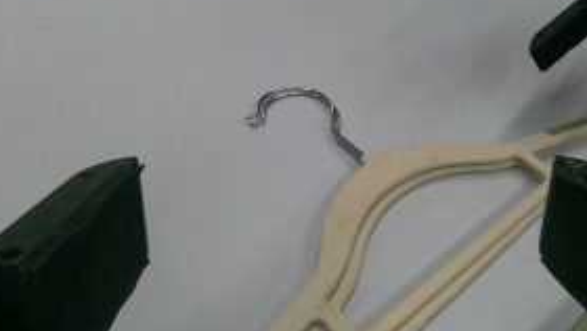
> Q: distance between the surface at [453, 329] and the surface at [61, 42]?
The real-world distance between the surface at [453, 329] and the surface at [61, 42] is approximately 29.7 centimeters.
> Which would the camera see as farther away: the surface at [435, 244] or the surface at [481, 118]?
Depth comparison of the surface at [435, 244] and the surface at [481, 118]: the farther is the surface at [481, 118].
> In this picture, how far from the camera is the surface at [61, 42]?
The range from the camera to the surface at [61, 42] is 30.9 centimeters.
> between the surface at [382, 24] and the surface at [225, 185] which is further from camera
Of the surface at [382, 24] and the surface at [225, 185], the one sitting further away is the surface at [382, 24].
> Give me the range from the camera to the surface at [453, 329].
The photo places the surface at [453, 329] at a depth of 19.3 centimeters.
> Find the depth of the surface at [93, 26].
The depth of the surface at [93, 26] is 32.4 centimeters.
